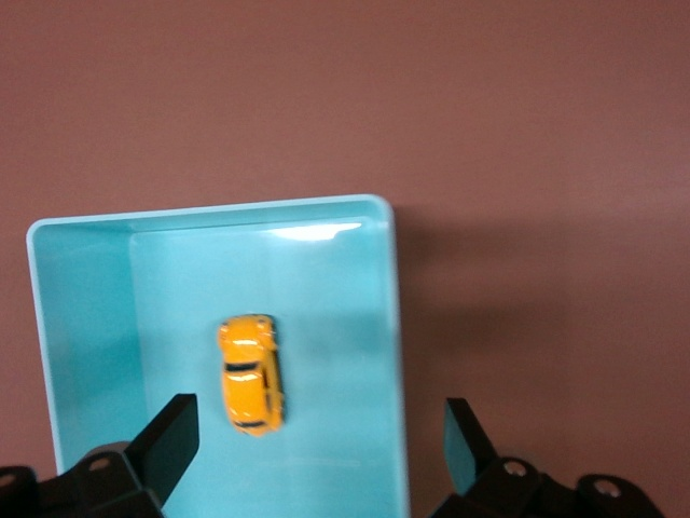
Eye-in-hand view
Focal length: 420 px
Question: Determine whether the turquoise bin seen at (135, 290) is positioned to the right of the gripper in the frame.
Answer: No.

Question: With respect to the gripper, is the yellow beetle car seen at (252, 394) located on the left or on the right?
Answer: Left.

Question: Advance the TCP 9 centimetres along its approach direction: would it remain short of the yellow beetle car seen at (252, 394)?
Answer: Yes.

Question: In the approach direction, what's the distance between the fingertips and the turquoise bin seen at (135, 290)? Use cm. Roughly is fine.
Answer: About 22 centimetres.

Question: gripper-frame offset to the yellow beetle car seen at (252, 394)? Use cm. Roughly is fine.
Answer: Left: 7 centimetres; down: 6 centimetres; forward: 17 centimetres.

